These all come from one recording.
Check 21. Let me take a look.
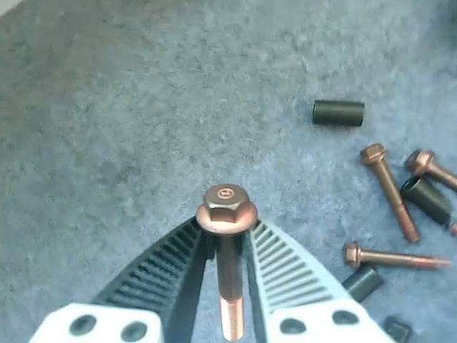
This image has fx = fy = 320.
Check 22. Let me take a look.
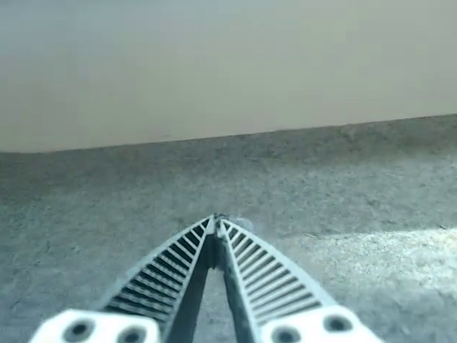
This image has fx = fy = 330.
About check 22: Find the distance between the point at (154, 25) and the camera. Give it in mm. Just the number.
421

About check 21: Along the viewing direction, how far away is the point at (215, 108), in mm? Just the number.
265

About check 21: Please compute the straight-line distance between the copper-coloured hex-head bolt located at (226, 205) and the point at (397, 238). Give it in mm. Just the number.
180

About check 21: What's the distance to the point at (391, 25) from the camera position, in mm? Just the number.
234

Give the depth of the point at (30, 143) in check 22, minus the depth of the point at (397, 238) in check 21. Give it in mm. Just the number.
295

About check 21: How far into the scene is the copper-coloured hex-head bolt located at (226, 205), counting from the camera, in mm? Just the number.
115

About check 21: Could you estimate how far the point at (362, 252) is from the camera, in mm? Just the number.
235

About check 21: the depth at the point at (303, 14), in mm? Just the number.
247

